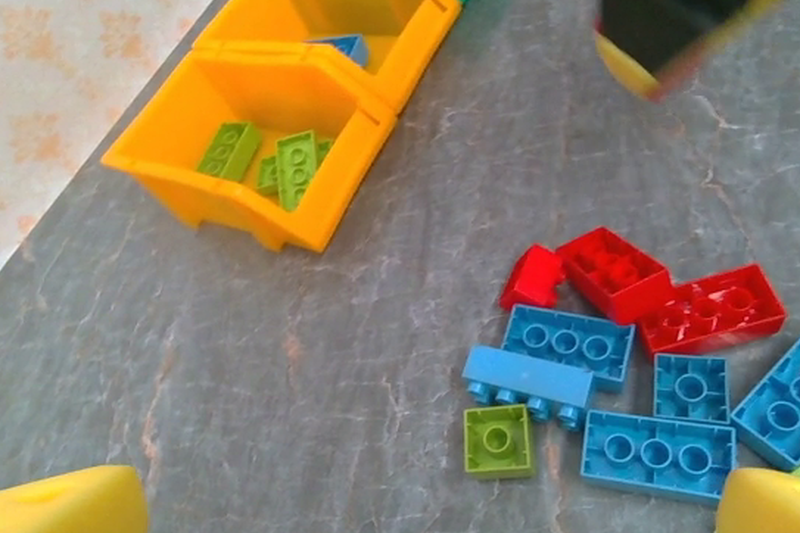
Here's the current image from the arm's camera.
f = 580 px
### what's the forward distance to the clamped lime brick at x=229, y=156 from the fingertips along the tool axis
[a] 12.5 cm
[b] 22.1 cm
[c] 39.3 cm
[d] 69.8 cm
c

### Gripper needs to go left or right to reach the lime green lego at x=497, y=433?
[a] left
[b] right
b

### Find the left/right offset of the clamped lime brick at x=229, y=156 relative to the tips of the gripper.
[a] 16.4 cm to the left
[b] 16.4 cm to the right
a

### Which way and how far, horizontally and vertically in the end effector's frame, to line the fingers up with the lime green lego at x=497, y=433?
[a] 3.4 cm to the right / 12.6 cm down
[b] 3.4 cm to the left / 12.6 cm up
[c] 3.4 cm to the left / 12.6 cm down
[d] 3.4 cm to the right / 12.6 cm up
a

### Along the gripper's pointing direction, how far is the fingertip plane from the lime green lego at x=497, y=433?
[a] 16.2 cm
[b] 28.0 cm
a

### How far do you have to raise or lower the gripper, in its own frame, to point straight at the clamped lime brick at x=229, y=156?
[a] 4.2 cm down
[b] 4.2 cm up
a

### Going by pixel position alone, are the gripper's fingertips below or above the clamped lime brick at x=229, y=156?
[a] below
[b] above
a

